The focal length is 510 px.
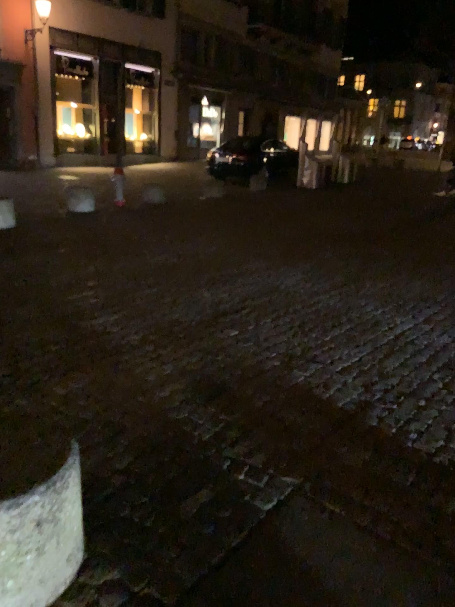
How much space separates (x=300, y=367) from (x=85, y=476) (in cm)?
151

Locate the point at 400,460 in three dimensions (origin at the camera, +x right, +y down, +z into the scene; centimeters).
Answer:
(78, 73, 227)

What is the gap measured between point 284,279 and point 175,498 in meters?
3.19

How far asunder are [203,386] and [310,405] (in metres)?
0.60

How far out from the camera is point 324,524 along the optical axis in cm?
188

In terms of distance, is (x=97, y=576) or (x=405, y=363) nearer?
(x=97, y=576)

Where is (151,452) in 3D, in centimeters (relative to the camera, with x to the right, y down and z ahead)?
(-33, 68, 222)

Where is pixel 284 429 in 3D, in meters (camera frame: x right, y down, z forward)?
(0.28, 0.64, 2.46)

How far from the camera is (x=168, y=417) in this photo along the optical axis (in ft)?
8.27

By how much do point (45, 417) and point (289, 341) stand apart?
193 centimetres

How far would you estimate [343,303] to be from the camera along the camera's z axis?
14.1 feet

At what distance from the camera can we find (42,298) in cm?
413

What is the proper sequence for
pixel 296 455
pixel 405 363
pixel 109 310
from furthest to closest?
pixel 109 310 > pixel 405 363 > pixel 296 455

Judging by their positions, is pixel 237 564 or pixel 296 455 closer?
pixel 237 564

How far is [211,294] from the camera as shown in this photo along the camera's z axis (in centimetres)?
441

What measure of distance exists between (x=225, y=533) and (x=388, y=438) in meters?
1.00

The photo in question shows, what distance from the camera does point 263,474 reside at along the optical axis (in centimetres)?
213

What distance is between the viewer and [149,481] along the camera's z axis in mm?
2047

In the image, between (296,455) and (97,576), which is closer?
(97,576)

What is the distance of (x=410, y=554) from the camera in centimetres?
175

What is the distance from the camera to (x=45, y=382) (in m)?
2.77

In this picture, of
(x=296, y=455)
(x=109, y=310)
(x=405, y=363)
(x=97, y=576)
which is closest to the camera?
(x=97, y=576)

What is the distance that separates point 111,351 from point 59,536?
1.78 meters
